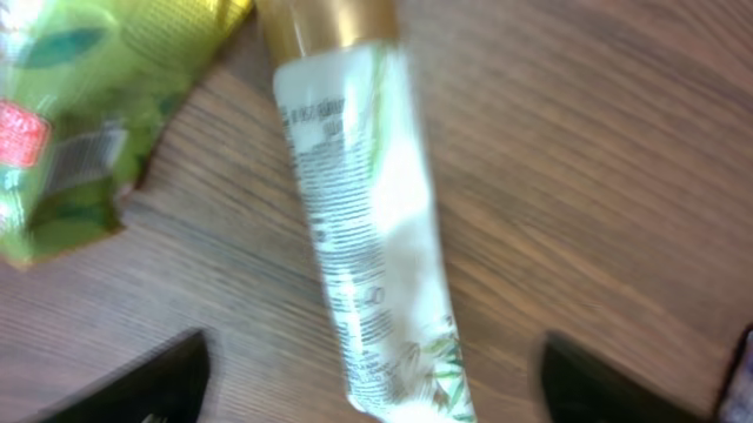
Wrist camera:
Q: Does the TCP fall short of the tube after 10 centimetres along its heading? (yes/no)
A: no
Q: Please check if the fingers are aligned to the tube within 2 centimetres. (yes/no)
A: no
Q: can u tell if the packet at <106, 59> is left or right of gripper
A: left
Q: In gripper-forward terms, how far away is the packet at <106, 59> from the tips (cm)? Digits only.
A: 4.0
